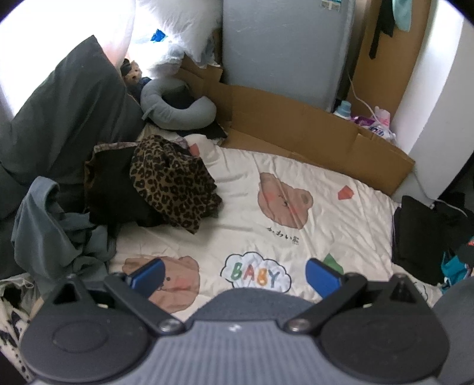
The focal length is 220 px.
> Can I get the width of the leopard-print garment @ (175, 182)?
I'd say 17.0 cm.
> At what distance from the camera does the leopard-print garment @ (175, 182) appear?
Depth: 49.7 cm.
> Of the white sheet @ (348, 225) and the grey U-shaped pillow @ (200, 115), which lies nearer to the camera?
The white sheet sits closer.
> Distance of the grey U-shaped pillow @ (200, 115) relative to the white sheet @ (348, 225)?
About 64.3 cm, straight-line.
